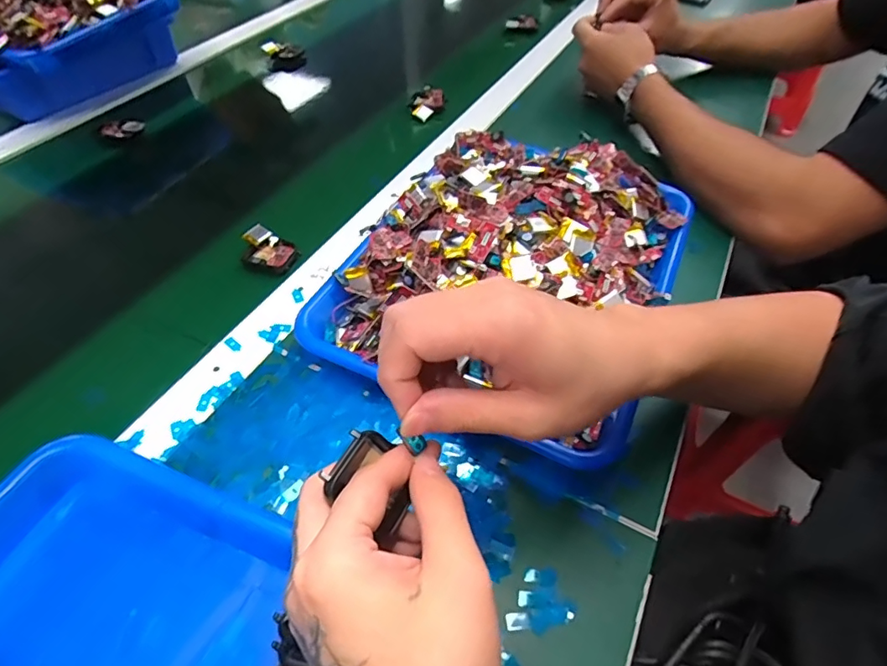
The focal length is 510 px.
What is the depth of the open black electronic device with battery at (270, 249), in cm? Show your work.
Edges: (242, 235), (292, 265)
Actual span ≈ 5.4 cm
Span in pixels = sqrt((292 - 242)^2 + (265 - 235)^2) = 58 px
Distance from the camera = focal length * actual span / span in pixels = 510 * 5.4 / 58 = 47.5 cm
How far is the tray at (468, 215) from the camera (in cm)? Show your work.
Edges: (298, 312), (623, 453)
Actual span ≈ 29.9 cm
Span in pixels = sqrt((623 - 298)^2 + (453 - 312)^2) = 354 px
Distance from the camera = focal length * actual span / span in pixels = 510 * 29.9 / 354 = 43.1 cm
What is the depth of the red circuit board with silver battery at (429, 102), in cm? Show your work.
Edges: (411, 114), (442, 90)
Actual span ≈ 5.2 cm
Span in pixels = sqrt((442 - 411)^2 + (114 - 90)^2) = 39 px
Distance from the camera = focal length * actual span / span in pixels = 510 * 5.2 / 39 = 68.0 cm
